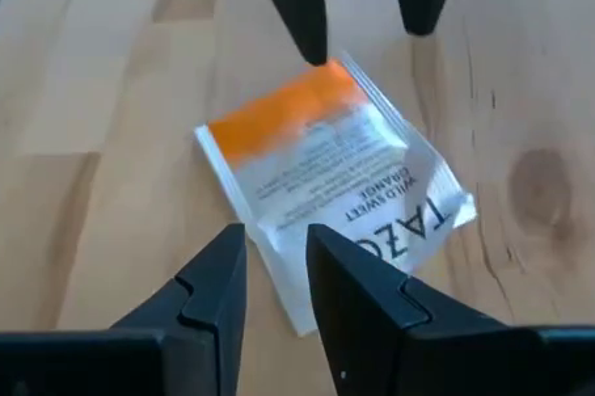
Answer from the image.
the packet at pixel x=320, y=159 distance from fingertips (cm): 5
